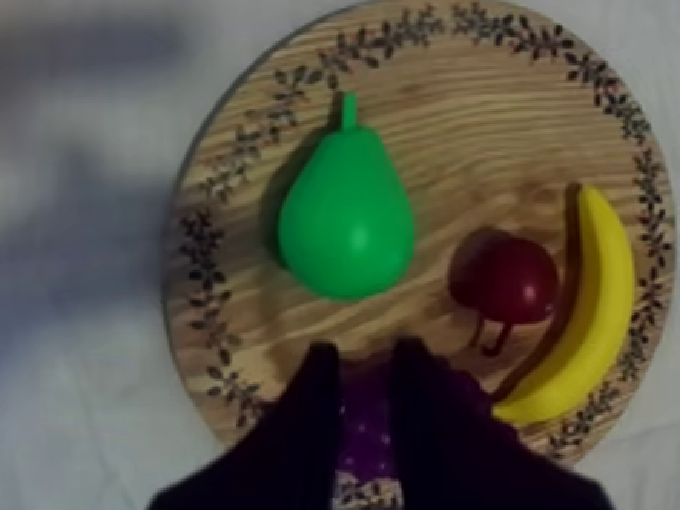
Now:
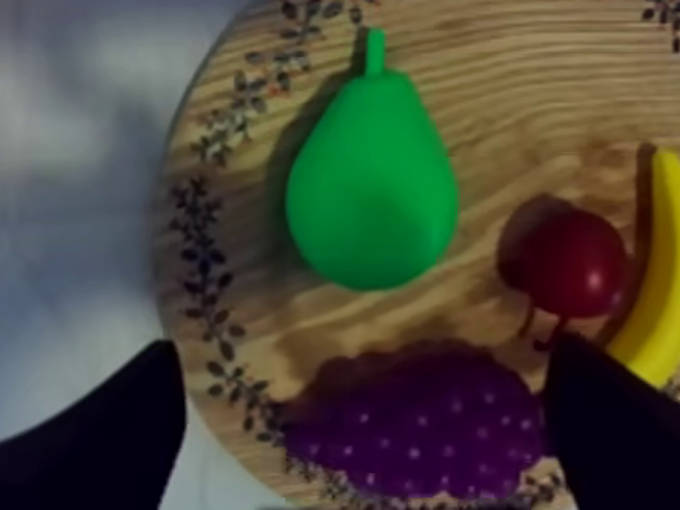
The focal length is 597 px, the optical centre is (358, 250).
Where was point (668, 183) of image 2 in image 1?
[592, 215]
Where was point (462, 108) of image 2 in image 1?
[418, 156]
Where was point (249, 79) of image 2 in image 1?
[247, 131]
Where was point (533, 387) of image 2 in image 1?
[487, 389]
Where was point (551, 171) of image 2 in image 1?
[493, 207]
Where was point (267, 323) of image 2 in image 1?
[260, 334]
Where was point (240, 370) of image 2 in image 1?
[235, 374]
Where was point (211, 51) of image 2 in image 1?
[216, 108]
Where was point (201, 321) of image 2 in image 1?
[204, 332]
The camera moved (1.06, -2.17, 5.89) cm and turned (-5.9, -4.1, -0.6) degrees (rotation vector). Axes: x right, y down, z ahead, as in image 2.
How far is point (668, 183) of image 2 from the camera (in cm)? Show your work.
Match in image 1: (592, 215)
Lens distortion: too large to triangulate
Depth by eye ≈ 27.8 cm
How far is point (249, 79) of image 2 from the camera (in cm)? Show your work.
Match in image 1: (247, 131)
Lens distortion: too large to triangulate
Depth by eye ≈ 24.2 cm
